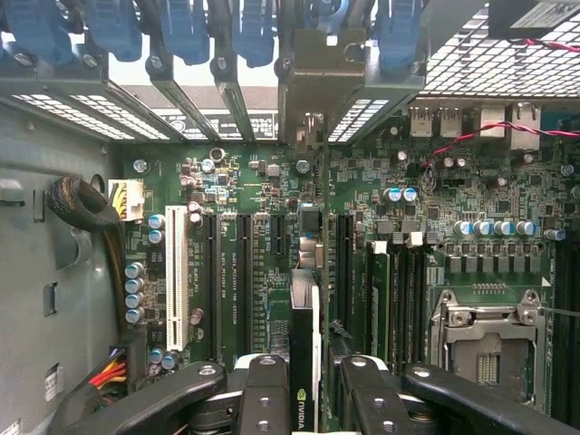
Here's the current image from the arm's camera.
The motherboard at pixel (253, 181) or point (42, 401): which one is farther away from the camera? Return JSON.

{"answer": "motherboard at pixel (253, 181)"}

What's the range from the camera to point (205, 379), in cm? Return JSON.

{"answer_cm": 9.2}

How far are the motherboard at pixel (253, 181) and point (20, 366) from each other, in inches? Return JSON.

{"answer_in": 5.7}

